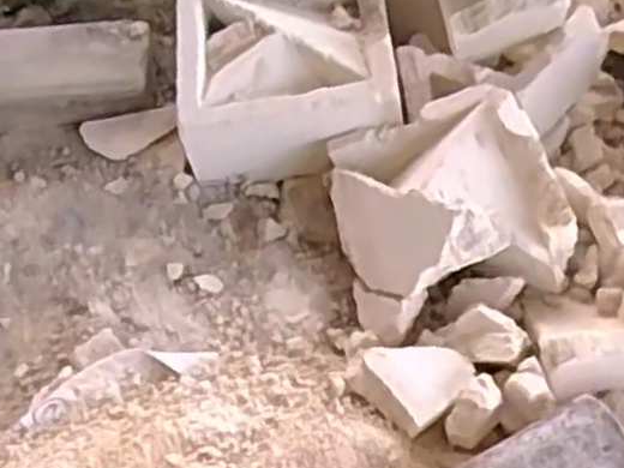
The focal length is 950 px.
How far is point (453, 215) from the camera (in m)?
0.756
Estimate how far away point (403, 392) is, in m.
0.716
